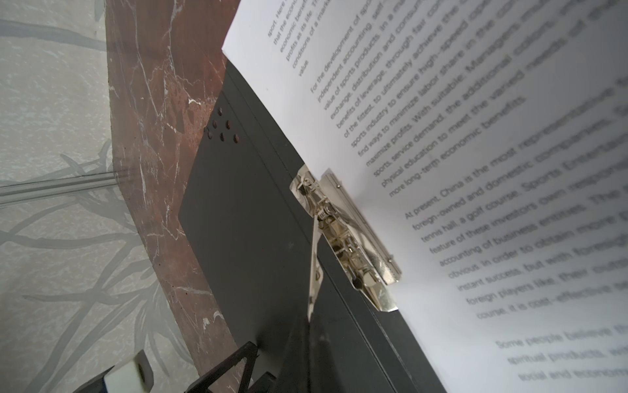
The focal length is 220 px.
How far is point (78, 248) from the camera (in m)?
0.572
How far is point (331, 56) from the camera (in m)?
0.116
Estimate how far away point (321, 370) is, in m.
0.064
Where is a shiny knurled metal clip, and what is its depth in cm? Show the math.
Pixel: (371, 269)
Edges: (332, 249), (368, 225)
Size in pixels = √((368 - 332)² + (249 - 225)²) = 43 px
Physical size ≈ 2.7 cm
Depth = focal length · physical size / size in pixels = 220 · 2.7 / 43 = 13.8 cm
